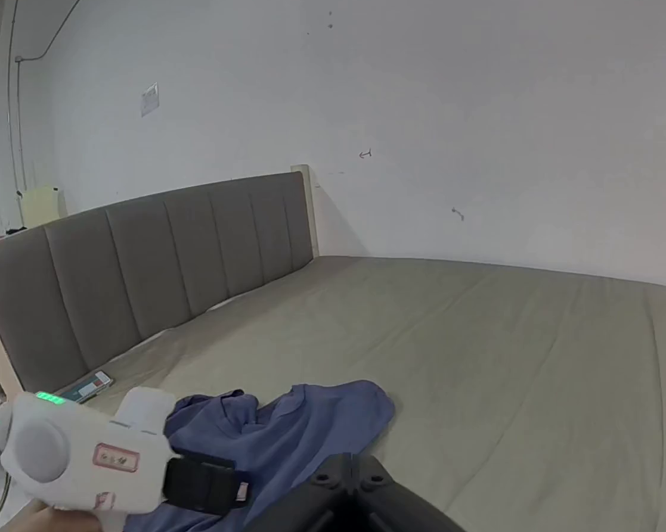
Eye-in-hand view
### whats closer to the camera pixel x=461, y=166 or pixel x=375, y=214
pixel x=461, y=166

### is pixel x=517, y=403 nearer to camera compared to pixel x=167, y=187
yes

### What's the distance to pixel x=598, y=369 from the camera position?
17.1 inches

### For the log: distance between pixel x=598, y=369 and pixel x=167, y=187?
84.9 inches

